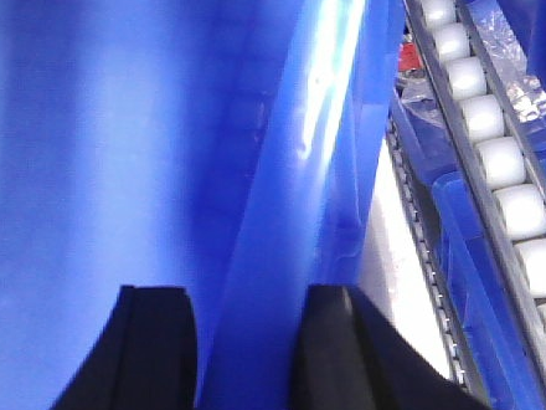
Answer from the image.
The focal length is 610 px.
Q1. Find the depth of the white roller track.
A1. 373 millimeters

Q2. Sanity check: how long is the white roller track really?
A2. 32 millimeters

